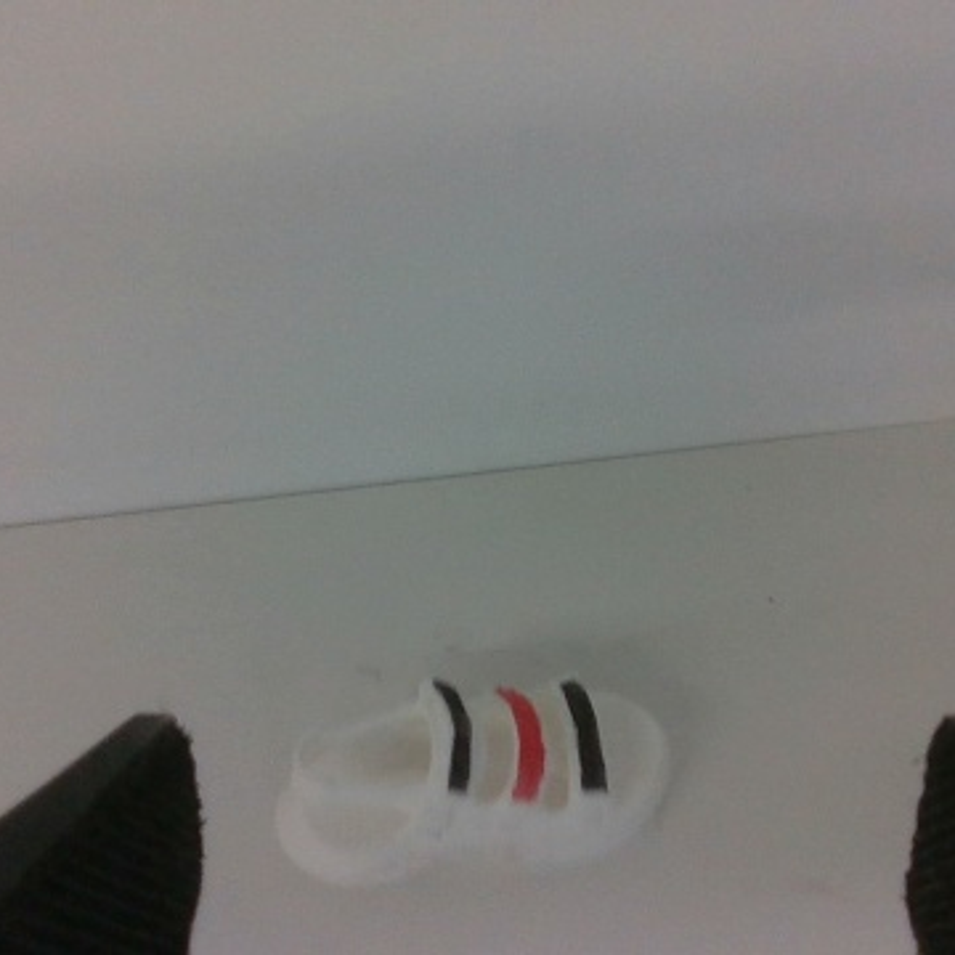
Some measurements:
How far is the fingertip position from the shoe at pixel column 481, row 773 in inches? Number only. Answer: 11.0
